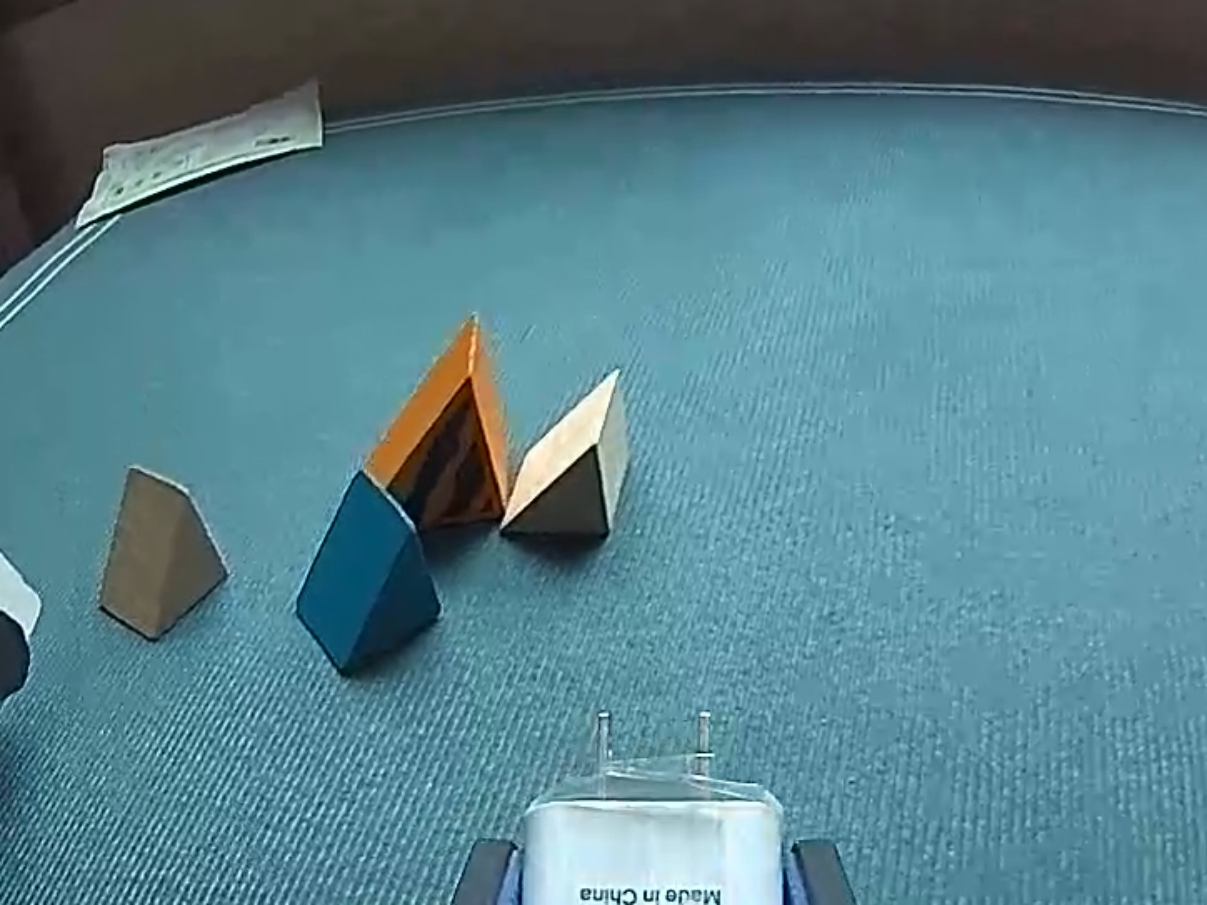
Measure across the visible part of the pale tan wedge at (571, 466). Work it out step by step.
Actual span ≈ 3.7 cm
Edge pixels: (553, 540), (591, 390)
Span in the image = √((591 − 553)² + (540 − 390)²) = 155 px
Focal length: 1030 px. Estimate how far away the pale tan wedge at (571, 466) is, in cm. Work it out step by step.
Distance from the camera = focal length × actual span ÷ span in the image = 1030 × 3.7 ÷ 155 = 24.6 cm
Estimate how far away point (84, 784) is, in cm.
20.6
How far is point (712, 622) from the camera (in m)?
0.219
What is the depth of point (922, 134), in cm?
40.4
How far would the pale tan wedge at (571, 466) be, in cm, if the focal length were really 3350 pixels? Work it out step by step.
Distance from the camera = focal length × actual span ÷ span in the image = 3350 × 3.7 ÷ 155 = 80.0 cm
